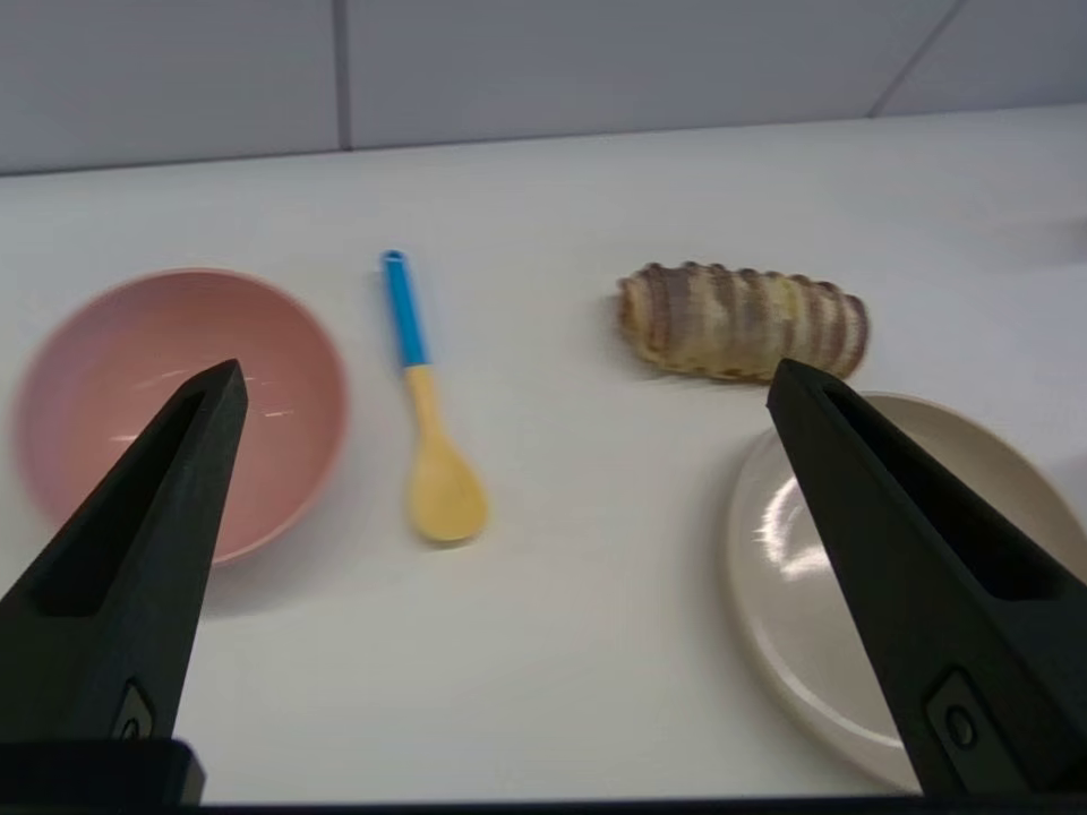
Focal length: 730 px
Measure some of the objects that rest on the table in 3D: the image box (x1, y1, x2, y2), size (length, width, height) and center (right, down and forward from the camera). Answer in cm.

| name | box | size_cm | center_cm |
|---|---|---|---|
| brown striped corn cob | [619, 263, 870, 381] | [14.6, 6.0, 4.4] | [11.9, -4.7, 46.5] |

